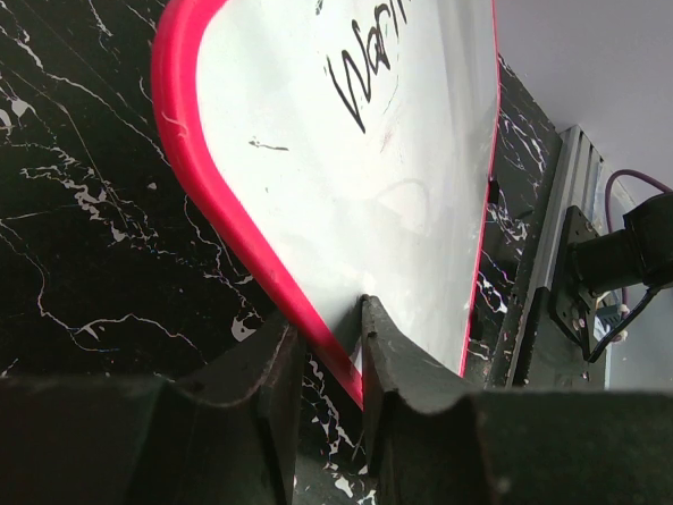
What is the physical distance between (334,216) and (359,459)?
0.662 feet

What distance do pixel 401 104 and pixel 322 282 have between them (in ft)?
0.30

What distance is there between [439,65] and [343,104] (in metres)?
0.12

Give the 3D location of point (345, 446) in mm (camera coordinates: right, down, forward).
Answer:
(6, 119, 271)

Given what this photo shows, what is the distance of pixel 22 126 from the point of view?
0.22 meters

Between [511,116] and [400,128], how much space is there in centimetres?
47.4

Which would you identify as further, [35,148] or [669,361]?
[669,361]

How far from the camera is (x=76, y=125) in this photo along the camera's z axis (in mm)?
238

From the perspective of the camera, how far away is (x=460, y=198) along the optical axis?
0.30 m

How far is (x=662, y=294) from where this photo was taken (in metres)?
0.69

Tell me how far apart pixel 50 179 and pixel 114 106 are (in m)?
0.06

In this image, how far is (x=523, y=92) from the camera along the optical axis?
64.5cm

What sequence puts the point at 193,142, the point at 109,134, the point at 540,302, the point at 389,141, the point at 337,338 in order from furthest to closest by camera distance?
the point at 540,302 > the point at 109,134 > the point at 389,141 > the point at 337,338 > the point at 193,142

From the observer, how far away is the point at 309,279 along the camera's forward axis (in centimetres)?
11.6

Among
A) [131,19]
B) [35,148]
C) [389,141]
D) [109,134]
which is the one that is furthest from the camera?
[131,19]

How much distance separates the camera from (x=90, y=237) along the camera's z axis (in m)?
0.22

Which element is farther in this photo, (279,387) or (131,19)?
(131,19)

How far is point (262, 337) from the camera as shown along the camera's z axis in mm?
105

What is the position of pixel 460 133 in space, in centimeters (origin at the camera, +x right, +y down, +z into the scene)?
(8.2, -7.9, 29.2)

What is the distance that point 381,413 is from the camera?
0.06 meters

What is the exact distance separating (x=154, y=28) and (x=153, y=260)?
162mm

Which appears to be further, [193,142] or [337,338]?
[337,338]

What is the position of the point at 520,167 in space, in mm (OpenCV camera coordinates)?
(229, -106, 548)
